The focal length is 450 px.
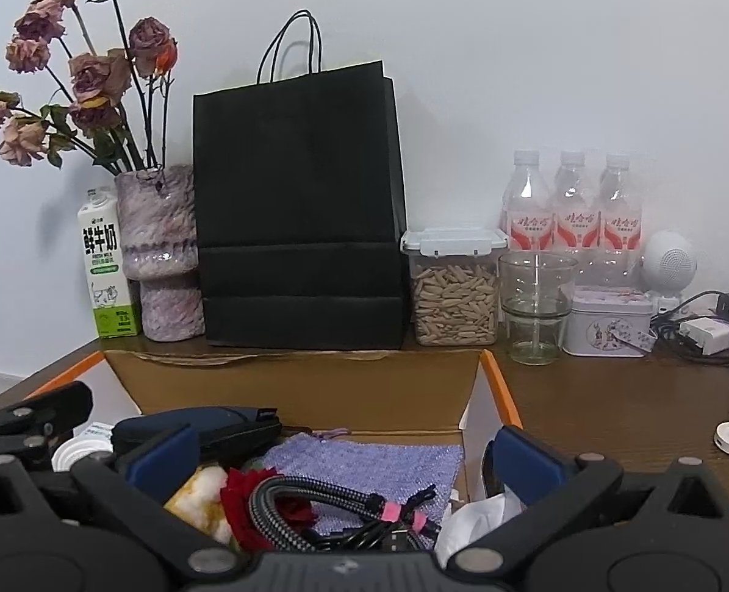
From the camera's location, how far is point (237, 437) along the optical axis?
0.837 feet

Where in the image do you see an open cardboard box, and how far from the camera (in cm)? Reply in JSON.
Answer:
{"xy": [299, 386], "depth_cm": 34.7}

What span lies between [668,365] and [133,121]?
2.469 feet

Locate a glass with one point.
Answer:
[537, 306]

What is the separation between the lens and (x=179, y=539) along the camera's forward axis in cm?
5.7

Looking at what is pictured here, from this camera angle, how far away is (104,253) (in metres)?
0.608

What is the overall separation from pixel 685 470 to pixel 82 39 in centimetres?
95.4

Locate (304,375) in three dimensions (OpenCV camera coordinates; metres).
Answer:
(-0.046, 0.061, 0.345)

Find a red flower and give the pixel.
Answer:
(244, 495)

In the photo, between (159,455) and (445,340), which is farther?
(445,340)

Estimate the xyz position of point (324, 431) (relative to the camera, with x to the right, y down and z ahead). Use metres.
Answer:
(-0.031, 0.106, 0.343)

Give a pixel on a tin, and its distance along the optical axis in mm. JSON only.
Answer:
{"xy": [610, 322], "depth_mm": 458}

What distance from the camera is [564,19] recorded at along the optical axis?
0.494m

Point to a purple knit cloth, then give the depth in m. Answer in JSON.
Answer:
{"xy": [366, 465], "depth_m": 0.284}

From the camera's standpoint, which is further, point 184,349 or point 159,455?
point 184,349

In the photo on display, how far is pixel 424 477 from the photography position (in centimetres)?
24.6

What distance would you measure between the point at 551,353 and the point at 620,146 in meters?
0.311

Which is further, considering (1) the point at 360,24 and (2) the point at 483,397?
(1) the point at 360,24

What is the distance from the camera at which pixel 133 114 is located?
54.7 cm

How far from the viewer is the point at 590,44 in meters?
0.497

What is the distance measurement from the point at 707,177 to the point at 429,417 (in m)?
0.551

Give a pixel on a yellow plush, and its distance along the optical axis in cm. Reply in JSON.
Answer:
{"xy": [198, 495], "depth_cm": 21.2}

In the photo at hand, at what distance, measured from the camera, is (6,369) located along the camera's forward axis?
0.885 metres
